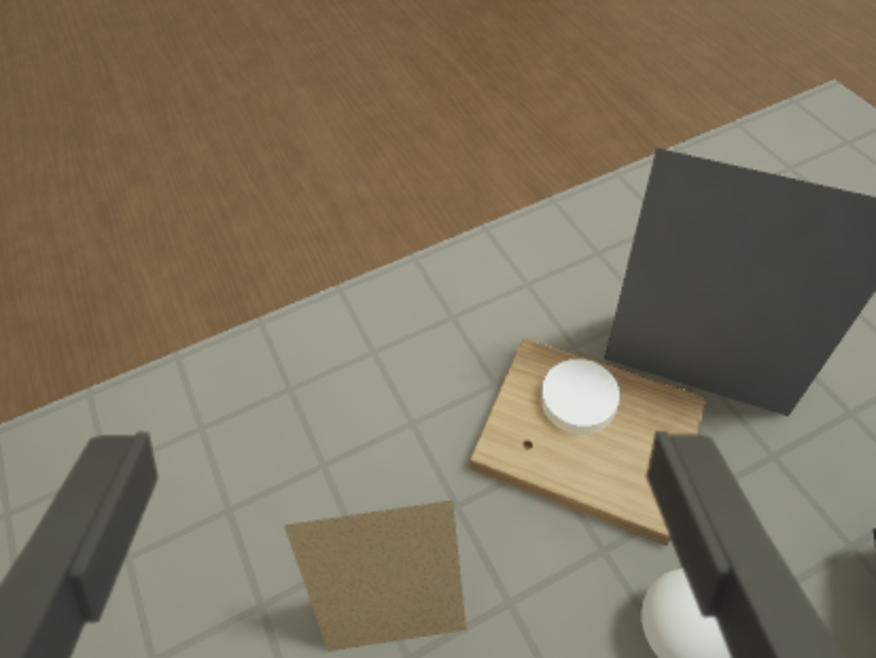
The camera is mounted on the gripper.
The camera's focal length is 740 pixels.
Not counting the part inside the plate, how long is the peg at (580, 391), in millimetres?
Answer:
10 mm.
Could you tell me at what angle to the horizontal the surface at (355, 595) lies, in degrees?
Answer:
77 deg.
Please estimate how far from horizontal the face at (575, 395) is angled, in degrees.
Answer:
0 deg.
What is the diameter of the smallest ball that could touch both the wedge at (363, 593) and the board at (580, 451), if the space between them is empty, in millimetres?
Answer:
50 mm.
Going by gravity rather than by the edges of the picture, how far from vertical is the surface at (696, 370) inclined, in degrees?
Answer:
0 deg.
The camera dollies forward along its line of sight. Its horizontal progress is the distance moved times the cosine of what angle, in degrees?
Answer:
55 deg.
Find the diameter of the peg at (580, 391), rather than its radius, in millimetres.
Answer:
37 mm.
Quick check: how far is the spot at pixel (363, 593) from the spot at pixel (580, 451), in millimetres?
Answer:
124 mm.
